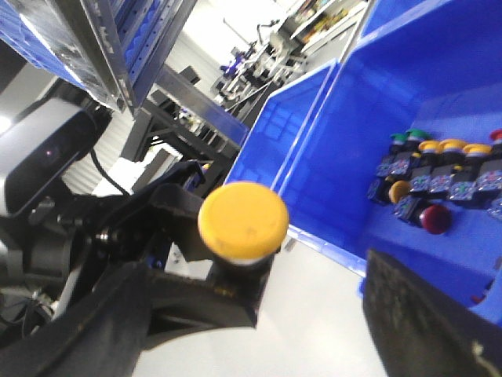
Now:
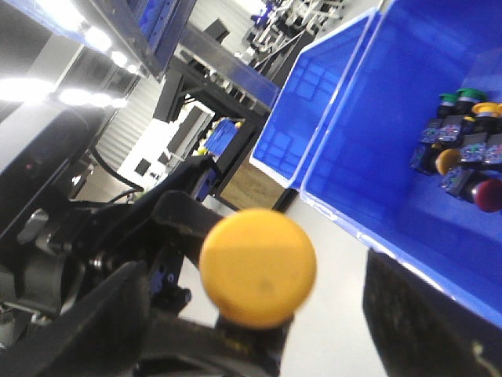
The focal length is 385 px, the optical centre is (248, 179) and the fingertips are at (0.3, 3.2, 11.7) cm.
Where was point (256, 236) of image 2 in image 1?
[242, 197]
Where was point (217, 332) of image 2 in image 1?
[208, 282]
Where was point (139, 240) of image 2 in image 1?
[136, 223]
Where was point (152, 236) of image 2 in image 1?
[146, 223]
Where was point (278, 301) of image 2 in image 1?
[260, 240]
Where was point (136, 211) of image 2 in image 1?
[135, 199]
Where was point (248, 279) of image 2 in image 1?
[236, 225]
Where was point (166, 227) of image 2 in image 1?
[162, 211]
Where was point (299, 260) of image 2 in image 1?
[275, 213]
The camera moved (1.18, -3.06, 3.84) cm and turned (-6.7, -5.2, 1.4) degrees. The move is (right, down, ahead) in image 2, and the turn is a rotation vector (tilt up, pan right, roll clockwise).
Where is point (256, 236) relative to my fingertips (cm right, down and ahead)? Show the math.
In image 1: (242, 197)
Lens distortion: small
Corrected for the turn = (242, 197) rotated by (6.7, 5.2, -1.4) degrees = (277, 152)
Disparity in y = 152 - 236 = -84 px
Pixels from centre = 152 - 179 = -27 px
Depth = (focal length * move down - pixels from centre * move ahead) / disparity = (385 * (-3.06) - (-27) * 3.84) / (-84) = (-1178.1 - (-103.68)) / (-84) = -1074.42 / (-84) = 12.8 cm
Right of the camera = (x - centre x) * depth / focal length = (256 - 248) * 12.8 / 385 = 0.3 cm
Down from the camera = (y - centre y) * depth / focal length = (236 - 179) * 12.8 / 385 = 1.9 cm
From the fingertips = (right, down, depth) - fingertips = (0.3, 1.9, 12.8) - (0.3, 3.2, 11.7) = (0.0, -1.3, 1.1) cm
Would the fingertips close on that exact spot? no
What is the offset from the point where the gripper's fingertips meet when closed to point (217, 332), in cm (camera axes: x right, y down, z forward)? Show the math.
In image 1: (208, 282)
Lens distortion: small
Corrected for the turn = (208, 282) rotated by (6.7, 5.2, -1.4) degrees = (246, 235)
Disparity in y = 235 - 332 = -97 px
Pixels from centre = 235 - 179 = 56 px
Depth = (focal length * move down - pixels from centre * move ahead) / disparity = (385 * (-3.06) - 56 * 3.84) / (-97) = (-1178.1 - 215.04) / (-97) = -1393.14 / (-97) = 14.4 cm
Right of the camera = (x - centre x) * depth / focal length = (217 - 248) * 14.4 / 385 = -1.2 cm
Down from the camera = (y - centre y) * depth / focal length = (332 - 179) * 14.4 / 385 = 5.7 cm
From the fingertips = (right, down, depth) - fingertips = (-1.2, 5.7, 14.4) - (0.3, 3.2, 11.7) = (-1.5, 2.5, 2.7) cm
Would the fingertips close on that exact spot? no
